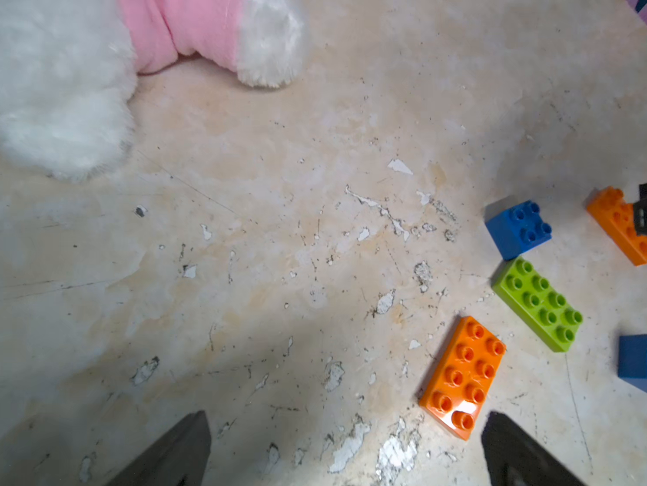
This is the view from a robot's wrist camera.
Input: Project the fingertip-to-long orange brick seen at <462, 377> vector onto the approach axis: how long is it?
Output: 67 millimetres
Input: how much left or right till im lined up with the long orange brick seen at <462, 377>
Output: Right by 68 millimetres
